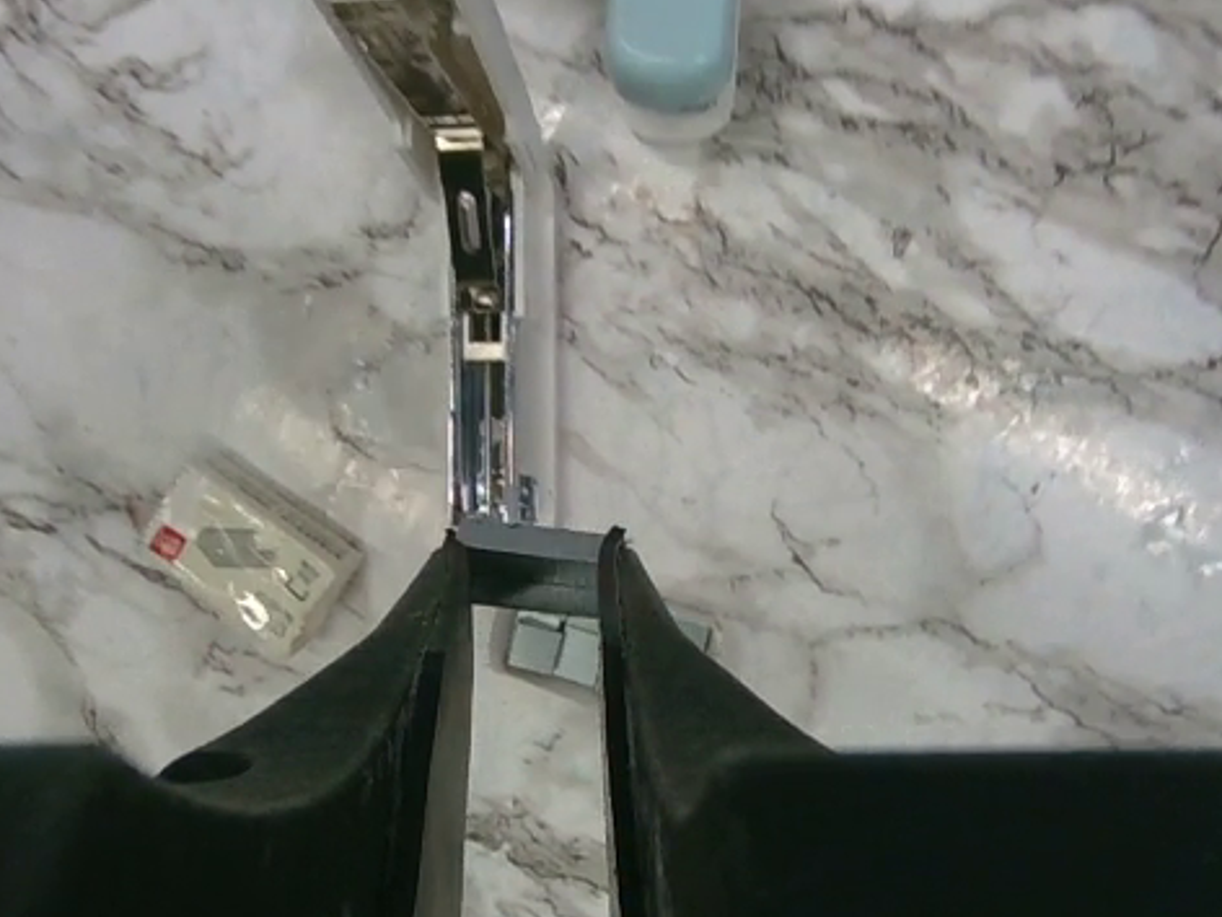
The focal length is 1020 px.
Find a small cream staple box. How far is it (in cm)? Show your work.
Location: (260, 558)
Edges: (166, 495), (332, 605)
Apparent size = sqrt((332 - 166)**2 + (605 - 495)**2) = 199 px
Real size ~ 5.6 cm
Distance = focal length * real size / apparent size = 1020 * 5.6 / 199 = 28.7 cm
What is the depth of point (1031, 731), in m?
0.27
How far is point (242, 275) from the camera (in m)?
0.29
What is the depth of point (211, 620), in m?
0.30
